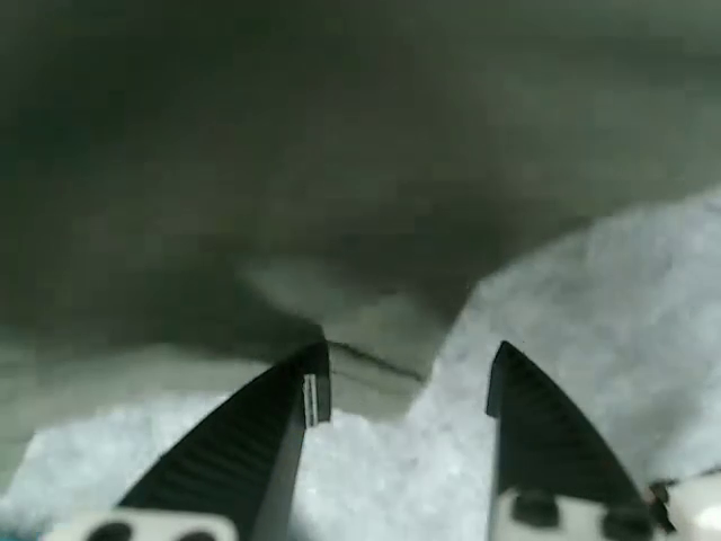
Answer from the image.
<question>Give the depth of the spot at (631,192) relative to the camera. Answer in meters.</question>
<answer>0.125 m</answer>
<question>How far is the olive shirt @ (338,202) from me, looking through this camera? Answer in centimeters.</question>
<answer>11.0 cm</answer>
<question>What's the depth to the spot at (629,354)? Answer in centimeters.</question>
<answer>15.8 cm</answer>
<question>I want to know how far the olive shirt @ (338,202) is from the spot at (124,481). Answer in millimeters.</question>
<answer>100 mm</answer>
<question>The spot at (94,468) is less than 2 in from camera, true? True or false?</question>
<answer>false</answer>
